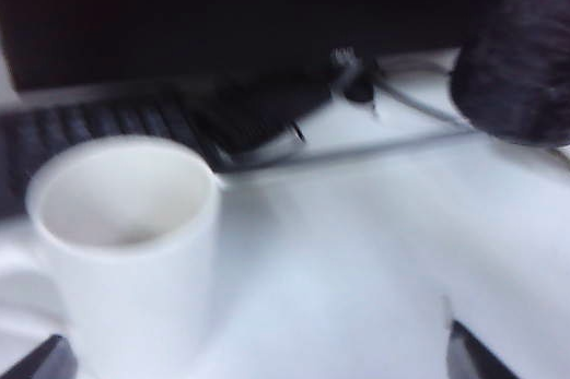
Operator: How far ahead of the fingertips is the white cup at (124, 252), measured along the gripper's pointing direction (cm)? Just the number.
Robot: 9.9
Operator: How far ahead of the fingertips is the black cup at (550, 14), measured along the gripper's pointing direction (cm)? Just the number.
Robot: 12.8
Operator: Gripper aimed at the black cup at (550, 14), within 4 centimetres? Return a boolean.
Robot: False
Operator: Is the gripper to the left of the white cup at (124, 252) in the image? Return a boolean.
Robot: False
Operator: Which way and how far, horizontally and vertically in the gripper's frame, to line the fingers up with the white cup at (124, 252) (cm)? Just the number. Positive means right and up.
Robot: -6.9, -6.5
